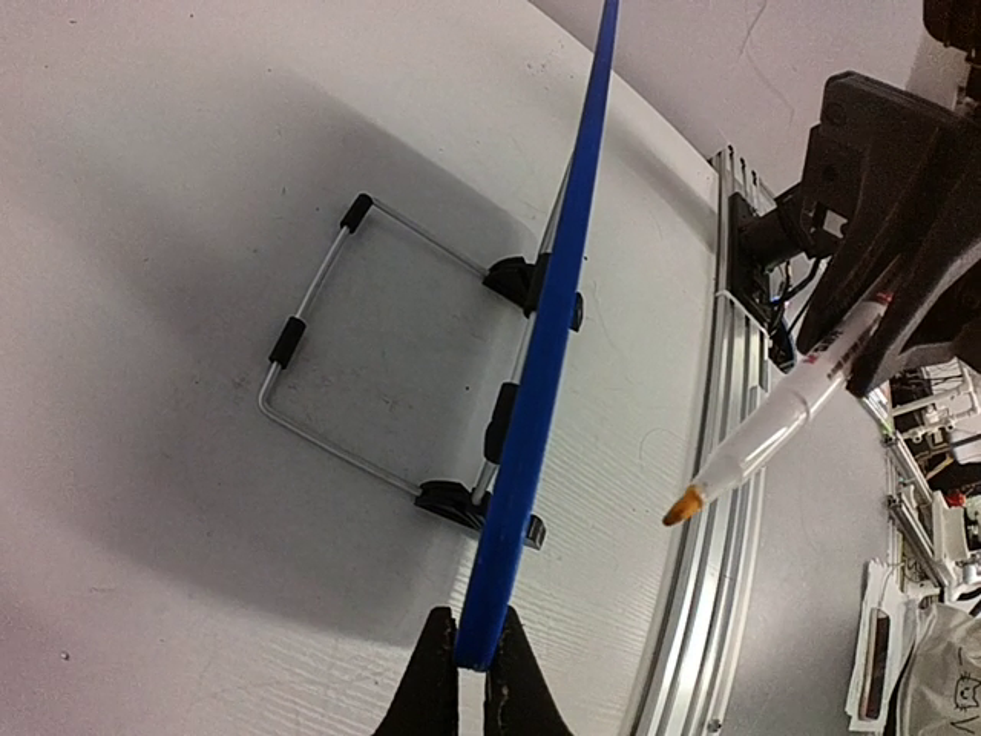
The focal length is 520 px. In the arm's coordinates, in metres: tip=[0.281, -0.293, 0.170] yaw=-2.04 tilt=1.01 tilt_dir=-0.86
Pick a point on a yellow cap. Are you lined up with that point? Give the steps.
Yellow cap: at (690, 505)
Where the gripper would land, going straight down: (302, 599)
Offset right in the picture ≈ 0.017 m
Offset up in the picture ≈ 0.019 m
Picture right, in the arm's axes = (cos(yaw), sin(yaw)) = (cos(-2.04), sin(-2.04)) = (-0.452, -0.892)
Picture up, in the arm's axes = (-sin(yaw), cos(yaw)) = (0.892, -0.452)
Move = offset right × picture right + offset up × picture up = 0.017 × (-0.452, -0.892) + 0.019 × (0.892, -0.452) = (0.009, -0.024) m
Goal = tip + move = (0.281, -0.293) + (0.009, -0.024) = (0.290, -0.317) m
Length of the move = √(0.009² + (-0.024)²) = 0.026 m
Lined up (within 0.02 m)? 0.026 ≥ 0.02, so no
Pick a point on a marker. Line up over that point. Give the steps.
Marker: at (802, 394)
Where the gripper would land, going straight down: (302, 599)
Offset right in the picture ≈ 0.039 m
Offset up in the picture ≈ 0.036 m
Picture right, in the arm's axes = (cos(yaw), sin(yaw)) = (cos(-2.04), sin(-2.04)) = (-0.452, -0.892)
Picture up, in the arm's axes = (-sin(yaw), cos(yaw)) = (0.892, -0.452)
Move = offset right × picture right + offset up × picture up = 0.039 × (-0.452, -0.892) + 0.036 × (0.892, -0.452) = (0.014, -0.051) m
Goal = tip + move = (0.281, -0.293) + (0.014, -0.051) = (0.295, -0.344) m
Length of the move = √(0.014² + (-0.051)²) = 0.053 m
Lined up to begin with (within 0.02 m)? 0.053 ≥ 0.02, so no
